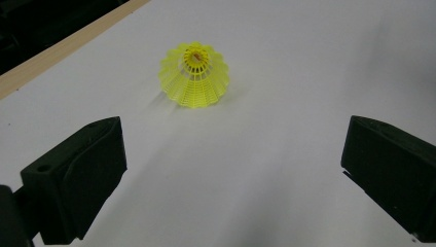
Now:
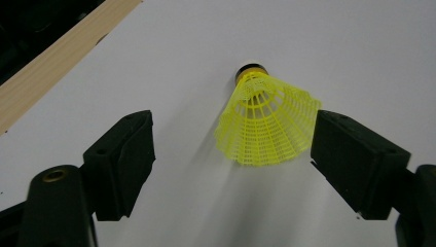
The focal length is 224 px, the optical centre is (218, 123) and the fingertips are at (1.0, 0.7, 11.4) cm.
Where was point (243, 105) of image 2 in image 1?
[188, 72]
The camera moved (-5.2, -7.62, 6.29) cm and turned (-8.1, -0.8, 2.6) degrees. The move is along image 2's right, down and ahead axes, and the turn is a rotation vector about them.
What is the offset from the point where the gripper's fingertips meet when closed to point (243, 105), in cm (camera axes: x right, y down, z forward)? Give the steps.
In image 1: (188, 72)
Lens distortion: small
With the camera's turn undone = (188, 72) rotated by (8.1, 0.8, -2.6) degrees = (187, 39)
Parallax in y = 39 - 105 = -66 px
Pixels from centre = 39 - 123 = -84 px
Depth = (focal length * move down - pixels from centre * move ahead) / parallax = (224 * (-7.62) - (-84) * 6.29) / (-66) = (-1706.88 - (-528.36)) / (-66) = -1178.52 / (-66) = 17.9 cm
Right of the camera = (x - centre x) * depth / focal length = (243 - 218) * 17.9 / 224 = 2.0 cm
Down from the camera = (y - centre y) * depth / focal length = (105 - 123) * 17.9 / 224 = -1.4 cm
Offset = (right, down, depth) - fingertips = (2.0, -1.4, 17.9) - (1.0, 0.7, 11.4) = (1.0, -2.1, 6.5) cm
Would closing now pinch that exact spot? no
